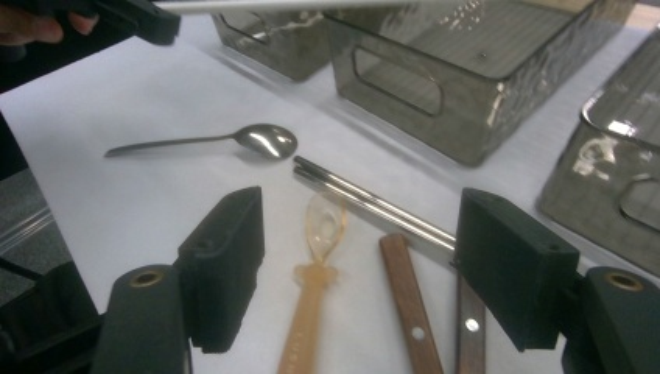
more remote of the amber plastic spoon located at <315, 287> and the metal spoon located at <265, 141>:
the metal spoon
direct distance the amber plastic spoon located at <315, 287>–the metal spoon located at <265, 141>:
138 mm
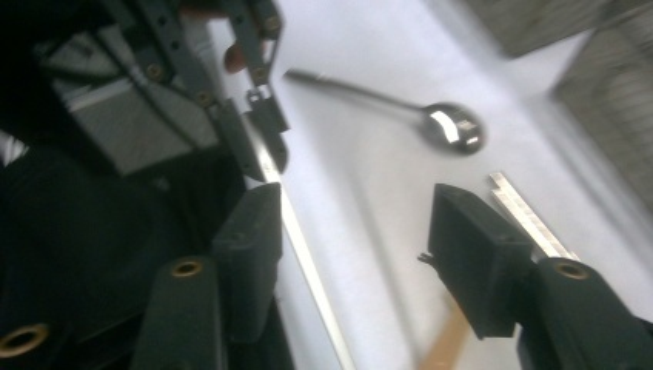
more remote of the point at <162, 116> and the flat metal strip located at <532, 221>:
the point at <162, 116>
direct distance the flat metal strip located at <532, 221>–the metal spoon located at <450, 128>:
87 mm
